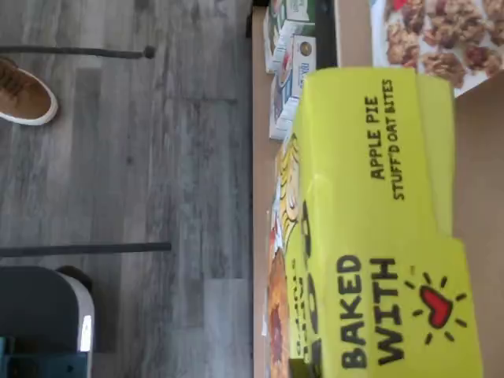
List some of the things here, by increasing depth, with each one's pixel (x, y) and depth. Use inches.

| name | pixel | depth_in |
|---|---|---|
| white cereal box | [461, 42] | 11.0 |
| green and white box | [300, 57] | 33.9 |
| green and white box | [283, 19] | 35.3 |
| black metal rod | [91, 249] | 39.9 |
| brown shoe | [24, 99] | 40.6 |

